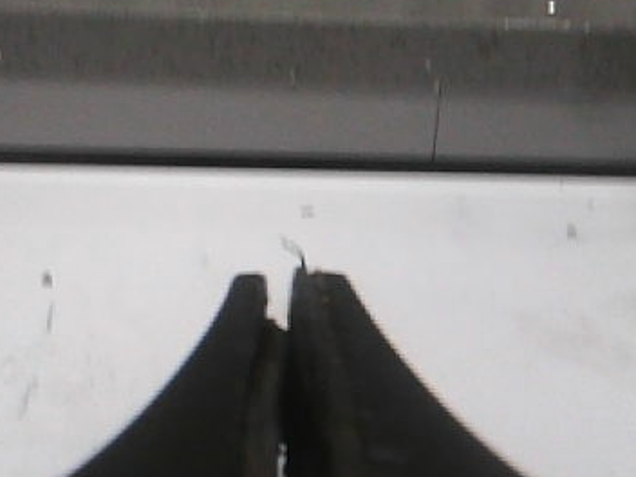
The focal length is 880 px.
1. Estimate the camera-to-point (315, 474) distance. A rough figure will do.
9 centimetres
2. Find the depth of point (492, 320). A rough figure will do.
42 centimetres
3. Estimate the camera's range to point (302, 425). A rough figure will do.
10 centimetres
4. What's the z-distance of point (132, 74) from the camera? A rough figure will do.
49 centimetres
